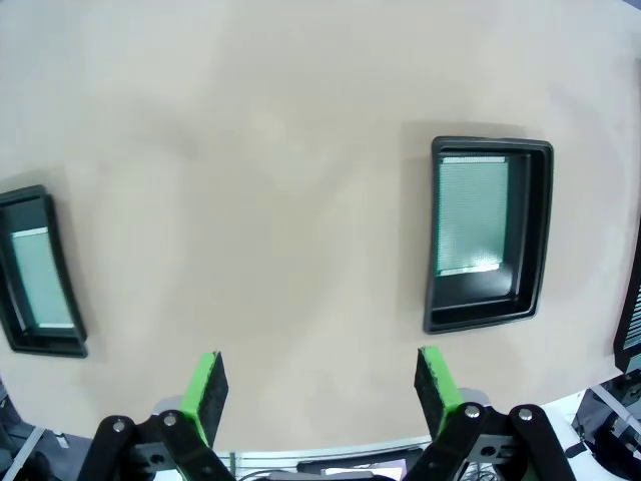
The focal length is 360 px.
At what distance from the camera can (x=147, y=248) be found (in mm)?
328

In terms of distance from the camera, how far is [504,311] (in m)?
0.357

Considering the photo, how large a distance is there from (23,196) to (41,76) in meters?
0.128

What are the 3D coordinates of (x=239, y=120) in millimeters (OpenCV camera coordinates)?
(-72, -110, 303)

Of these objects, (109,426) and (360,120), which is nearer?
(109,426)

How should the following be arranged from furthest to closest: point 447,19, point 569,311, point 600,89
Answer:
1. point 569,311
2. point 600,89
3. point 447,19

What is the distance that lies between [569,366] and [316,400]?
0.371 meters

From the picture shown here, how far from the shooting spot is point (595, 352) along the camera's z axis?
42.3 cm

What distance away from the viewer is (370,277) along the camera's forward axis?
0.355m

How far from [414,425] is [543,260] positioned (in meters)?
0.261

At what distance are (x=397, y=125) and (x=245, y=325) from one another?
0.804 ft

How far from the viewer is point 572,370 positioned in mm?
426

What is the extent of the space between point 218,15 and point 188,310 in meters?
0.288

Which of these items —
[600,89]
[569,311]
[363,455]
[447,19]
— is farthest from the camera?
[363,455]

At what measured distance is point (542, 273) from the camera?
1.110ft

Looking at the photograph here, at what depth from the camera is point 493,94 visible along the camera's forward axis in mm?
311

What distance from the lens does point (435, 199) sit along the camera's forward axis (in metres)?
0.307

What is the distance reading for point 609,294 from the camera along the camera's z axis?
39.6 cm

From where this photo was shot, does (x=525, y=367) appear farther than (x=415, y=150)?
Yes

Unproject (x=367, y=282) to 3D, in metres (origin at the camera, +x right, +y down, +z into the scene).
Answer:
(0.046, 0.037, 0.357)

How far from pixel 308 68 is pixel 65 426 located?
1.853ft

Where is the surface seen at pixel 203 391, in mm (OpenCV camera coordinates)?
(-40, 49, 111)

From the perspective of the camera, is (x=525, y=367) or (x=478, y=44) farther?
(x=525, y=367)
